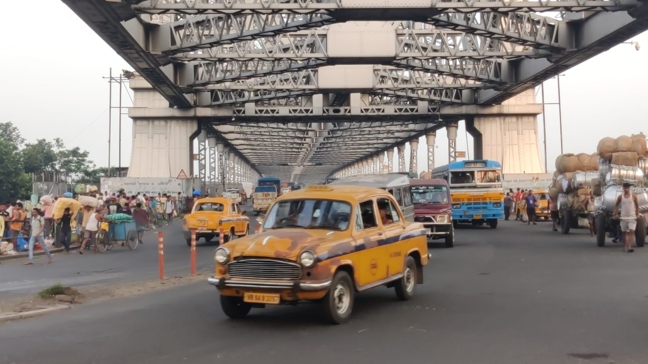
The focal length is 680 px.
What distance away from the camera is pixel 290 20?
2662 centimetres

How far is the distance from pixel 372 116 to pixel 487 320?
123ft

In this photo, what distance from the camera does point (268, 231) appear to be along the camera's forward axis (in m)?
9.76

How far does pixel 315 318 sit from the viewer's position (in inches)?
379

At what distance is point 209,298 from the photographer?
12.0 meters

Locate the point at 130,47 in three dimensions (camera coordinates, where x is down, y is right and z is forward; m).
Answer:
(-5.13, -7.37, 25.97)

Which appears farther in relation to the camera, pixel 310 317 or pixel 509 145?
pixel 509 145

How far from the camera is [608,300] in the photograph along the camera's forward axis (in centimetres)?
1095

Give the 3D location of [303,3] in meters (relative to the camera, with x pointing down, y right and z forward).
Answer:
(-5.58, -0.63, 21.33)

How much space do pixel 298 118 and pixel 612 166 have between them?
94.2 feet

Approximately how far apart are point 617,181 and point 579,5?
5.63 metres

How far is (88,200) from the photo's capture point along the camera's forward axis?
22484mm

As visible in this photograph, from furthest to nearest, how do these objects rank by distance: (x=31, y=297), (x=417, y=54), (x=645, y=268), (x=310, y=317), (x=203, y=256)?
(x=417, y=54), (x=203, y=256), (x=645, y=268), (x=31, y=297), (x=310, y=317)

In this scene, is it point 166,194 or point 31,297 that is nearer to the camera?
point 31,297

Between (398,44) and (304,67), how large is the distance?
450 cm

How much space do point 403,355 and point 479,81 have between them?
97.5 ft

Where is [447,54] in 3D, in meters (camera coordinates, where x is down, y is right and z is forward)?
(-5.44, 5.25, 29.11)

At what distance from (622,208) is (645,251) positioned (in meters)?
1.55

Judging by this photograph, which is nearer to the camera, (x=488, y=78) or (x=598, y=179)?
(x=598, y=179)

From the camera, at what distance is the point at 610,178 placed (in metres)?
21.0

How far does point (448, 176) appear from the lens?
30953 mm

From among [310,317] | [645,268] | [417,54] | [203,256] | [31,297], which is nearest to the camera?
[310,317]

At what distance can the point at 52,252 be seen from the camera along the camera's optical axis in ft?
72.7
